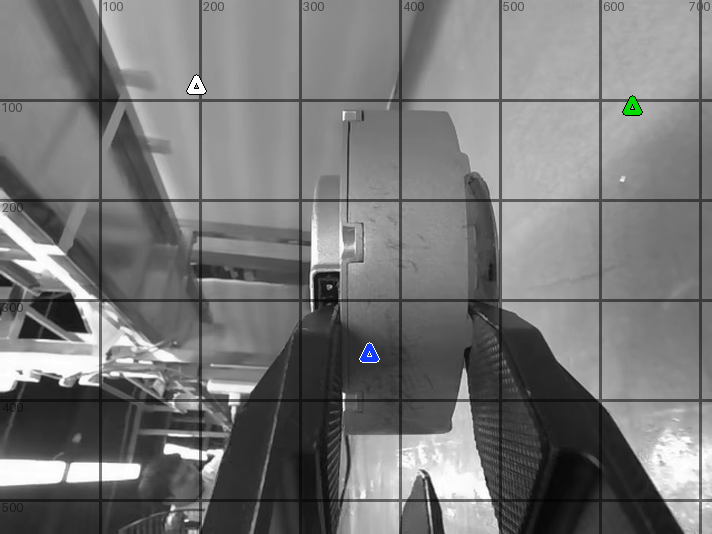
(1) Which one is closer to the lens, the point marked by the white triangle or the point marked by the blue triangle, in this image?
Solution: The point marked by the blue triangle.
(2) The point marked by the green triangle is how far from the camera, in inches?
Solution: Around 7.0 inches.
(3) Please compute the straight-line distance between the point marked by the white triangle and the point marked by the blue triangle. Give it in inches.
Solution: Around 31.7 inches.
